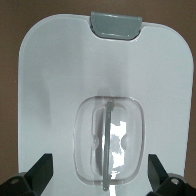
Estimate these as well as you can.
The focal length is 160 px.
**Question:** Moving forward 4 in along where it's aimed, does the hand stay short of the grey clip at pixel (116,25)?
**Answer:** Nope.

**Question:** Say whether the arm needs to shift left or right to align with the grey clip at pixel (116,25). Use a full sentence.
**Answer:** Aligning the TCP with the grey clip at pixel (116,25) requires a shift to the right.

